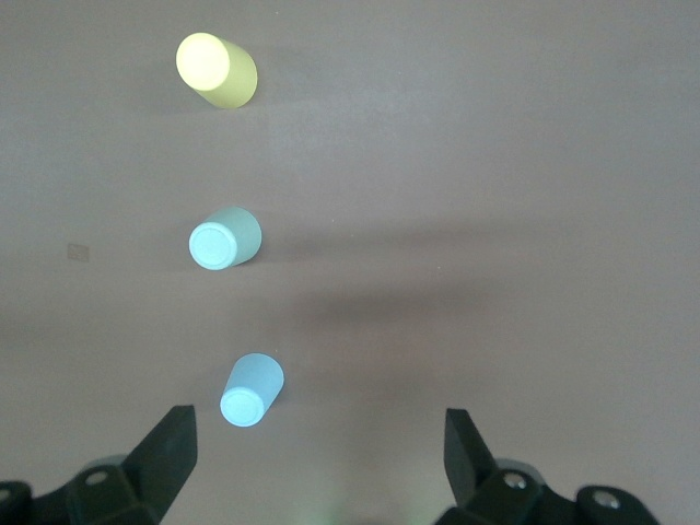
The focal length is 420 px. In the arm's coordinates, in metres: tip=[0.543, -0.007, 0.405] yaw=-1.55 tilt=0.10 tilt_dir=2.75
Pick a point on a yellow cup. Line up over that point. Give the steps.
Yellow cup: at (214, 66)
Where the gripper would land: (353, 245)
Gap right in the picture ≈ -0.139 m
Gap up in the picture ≈ 0.205 m
Picture right, in the arm's axes = (cos(yaw), sin(yaw)) = (cos(-1.55), sin(-1.55)) = (0.021, -1.000)
Picture up, in the arm's axes = (-sin(yaw), cos(yaw)) = (1.000, 0.021)
Move = gap right · picture right + gap up · picture up = -0.139 · (0.021, -1.000) + 0.205 · (1.000, 0.021) = (0.202, 0.143) m
Target = tip + move = (0.543, -0.007) + (0.202, 0.143) = (0.745, 0.136) m
Length of the move = √(0.202² + 0.143²) = 0.247 m
Lined up before moving (within 0.02 m)? 0.247 ≥ 0.02, so no
